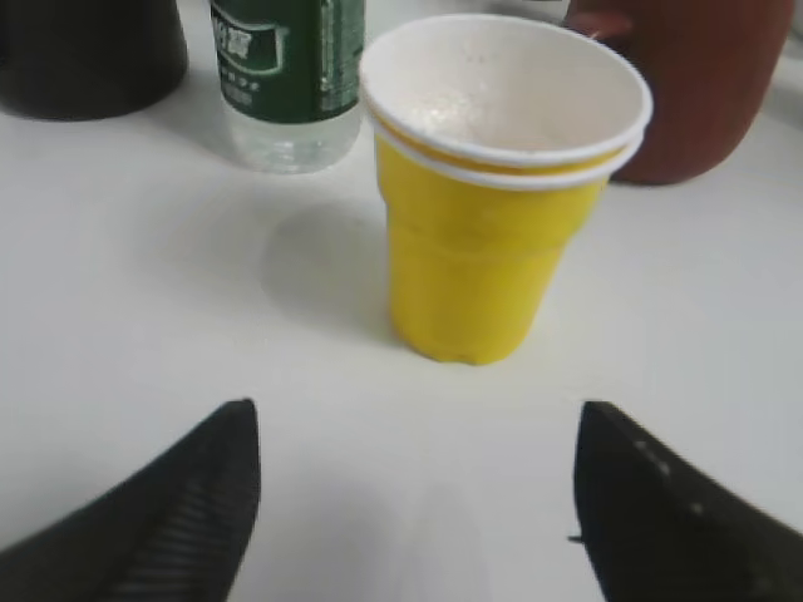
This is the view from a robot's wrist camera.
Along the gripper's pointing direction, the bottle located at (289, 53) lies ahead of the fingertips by 13.4 centimetres.
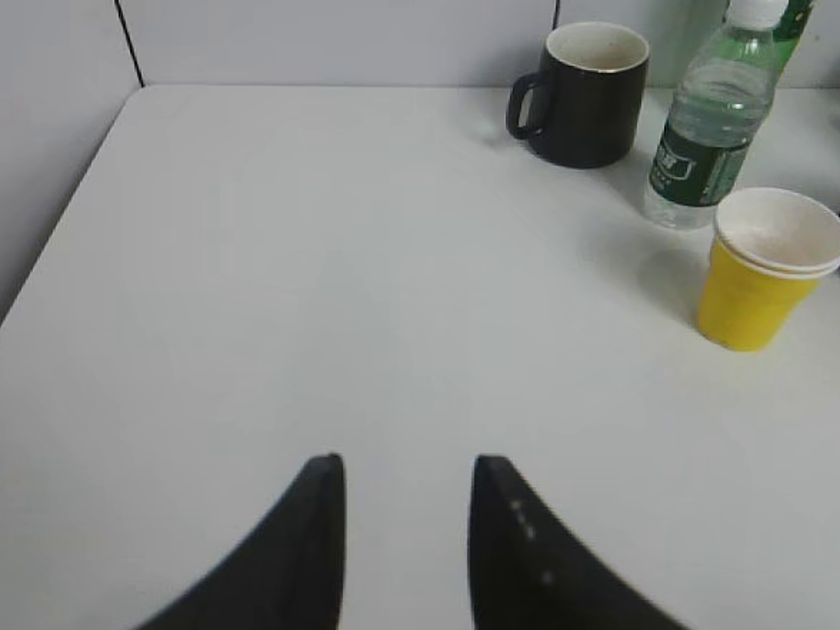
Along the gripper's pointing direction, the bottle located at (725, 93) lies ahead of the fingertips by 38.1 centimetres.
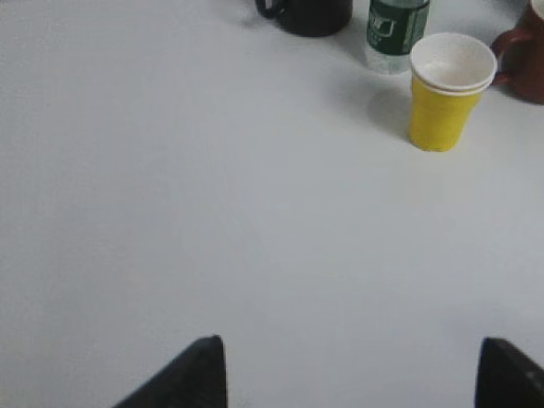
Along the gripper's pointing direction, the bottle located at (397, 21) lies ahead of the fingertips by 43.7 centimetres.
